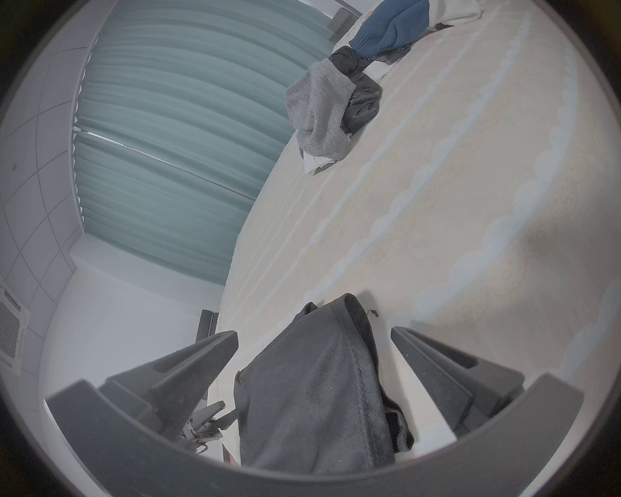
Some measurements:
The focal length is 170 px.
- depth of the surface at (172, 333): 1.695 meters
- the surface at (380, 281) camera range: 0.125 meters
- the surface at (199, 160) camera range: 1.195 meters
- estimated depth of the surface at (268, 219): 0.569 meters
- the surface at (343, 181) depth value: 0.220 meters
